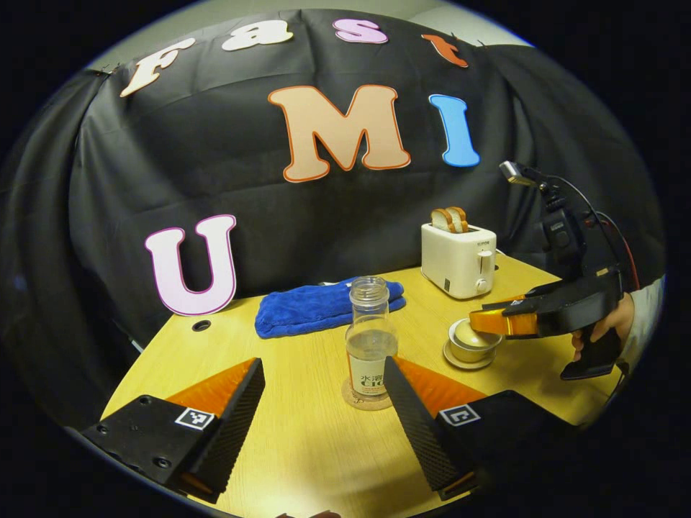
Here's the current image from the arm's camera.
depth to the teacup at (471, 344) (cm): 25.8
point (294, 93) range from camera (cm): 42.5
point (376, 330) distance from lens (cm): 20.7
extra depth of point (435, 202) over point (353, 427) (cm): 42.0
